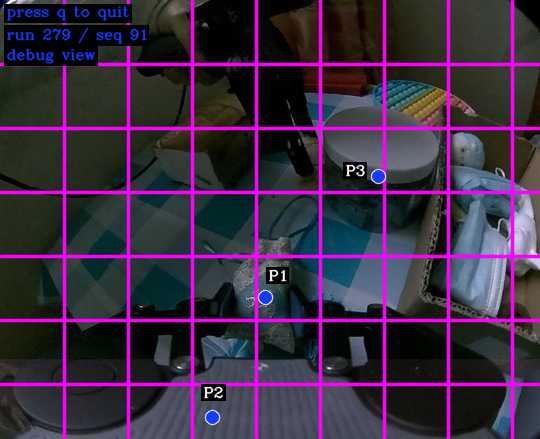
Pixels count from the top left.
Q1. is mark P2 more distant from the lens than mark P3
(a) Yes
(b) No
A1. b

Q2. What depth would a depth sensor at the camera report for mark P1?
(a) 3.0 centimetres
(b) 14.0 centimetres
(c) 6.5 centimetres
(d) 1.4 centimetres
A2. b

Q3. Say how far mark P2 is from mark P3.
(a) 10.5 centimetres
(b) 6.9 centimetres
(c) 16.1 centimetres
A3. c

